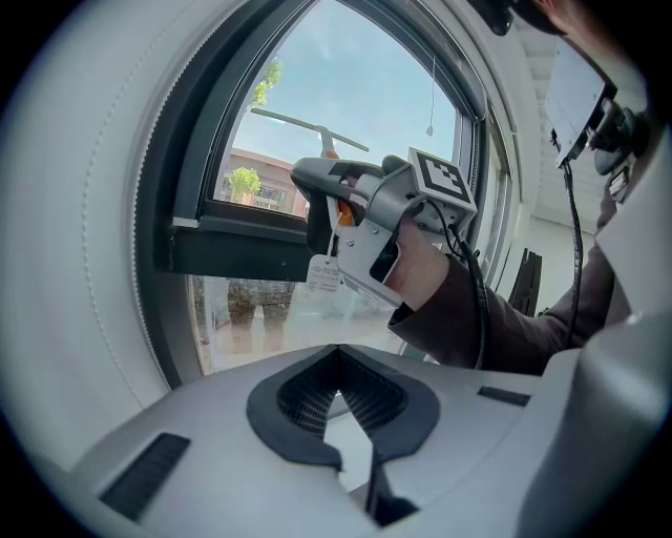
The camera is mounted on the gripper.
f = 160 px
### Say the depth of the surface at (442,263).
13.3 centimeters

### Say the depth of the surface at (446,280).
13.0 centimeters

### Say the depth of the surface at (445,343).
13.6 centimeters

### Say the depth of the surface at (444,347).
13.8 centimeters

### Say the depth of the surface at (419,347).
15.6 centimeters

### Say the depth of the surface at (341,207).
15.8 centimeters

